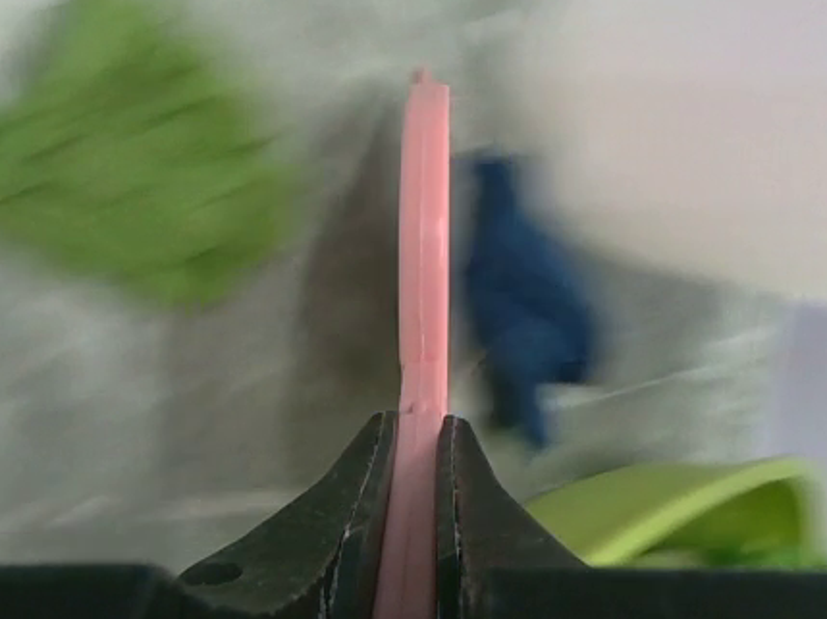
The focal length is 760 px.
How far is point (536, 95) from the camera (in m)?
0.28
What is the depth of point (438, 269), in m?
0.15
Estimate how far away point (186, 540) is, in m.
0.23
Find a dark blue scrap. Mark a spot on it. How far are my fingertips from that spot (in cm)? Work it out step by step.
Where the fingertips would meet: pixel (419, 439), depth ≈ 14.9 cm
Dark blue scrap: pixel (529, 309), depth ≈ 27.9 cm
Ahead = object depth - fingertip depth = 27.9 - 14.9 = 13.0 cm
Right of the fingertips ≈ 3.6 cm
Down from the fingertips ≈ -3.1 cm
Distance = √(ahead² + right² + down²) = √(13.0² + 3.6² + (-3.1)²) = 13.8 cm
